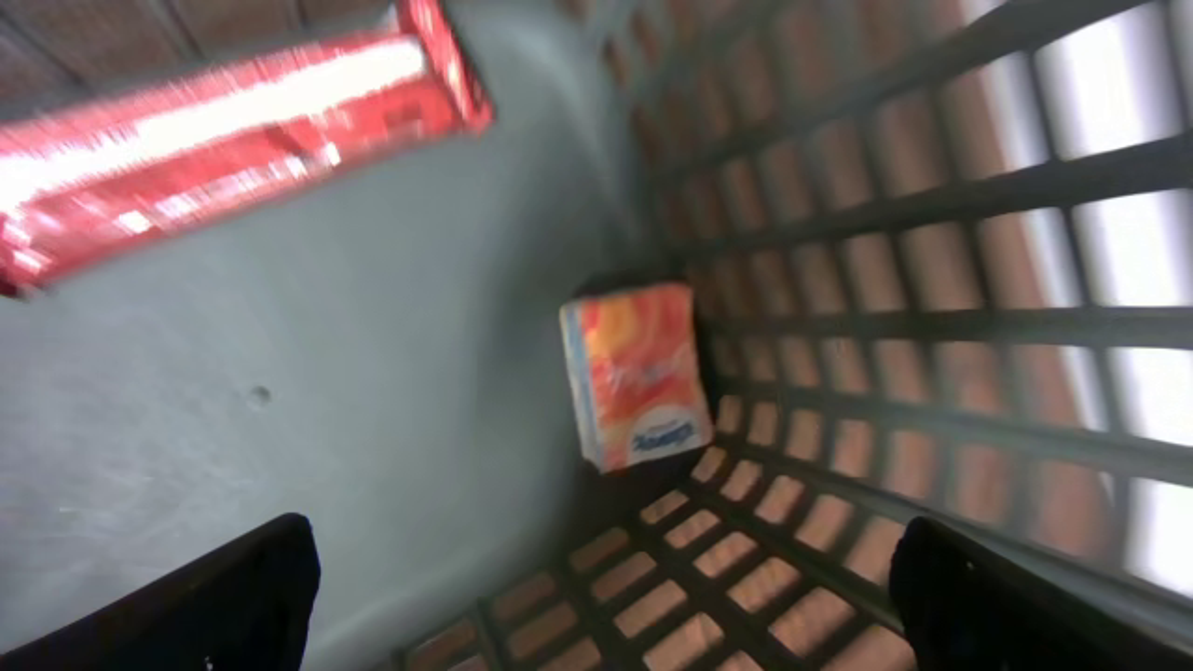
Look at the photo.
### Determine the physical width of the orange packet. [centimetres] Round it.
about 6 cm

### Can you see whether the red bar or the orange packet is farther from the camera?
the orange packet

